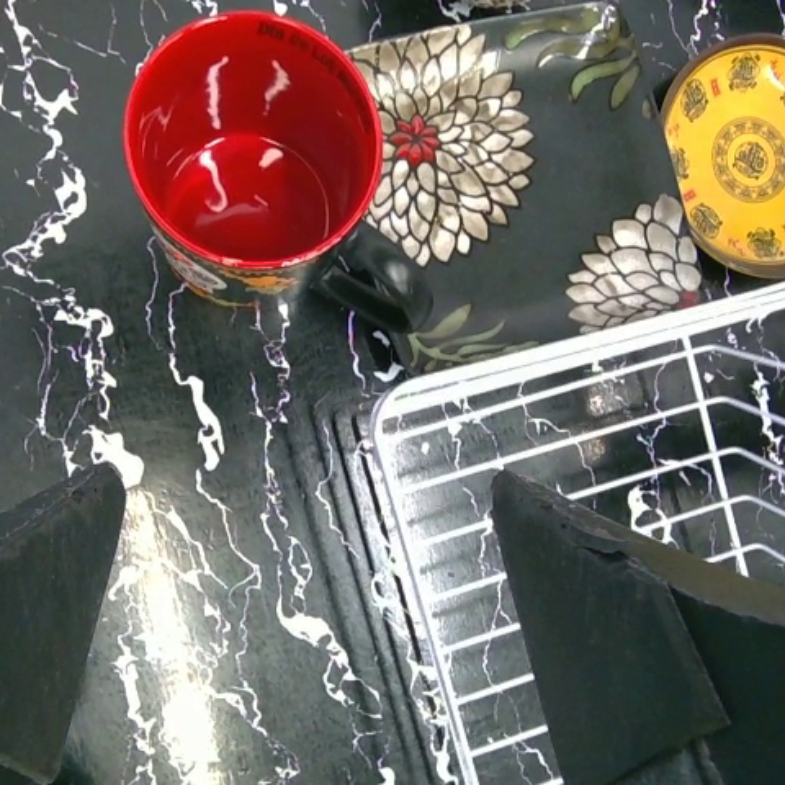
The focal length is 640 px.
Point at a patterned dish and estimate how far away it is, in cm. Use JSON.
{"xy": [529, 192], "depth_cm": 37.7}
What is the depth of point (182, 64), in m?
0.261
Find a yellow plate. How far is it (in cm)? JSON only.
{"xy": [749, 113], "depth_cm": 40.1}
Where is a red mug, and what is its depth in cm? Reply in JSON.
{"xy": [252, 123], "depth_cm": 32.6}
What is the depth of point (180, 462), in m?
0.352
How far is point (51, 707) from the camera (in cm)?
10.8
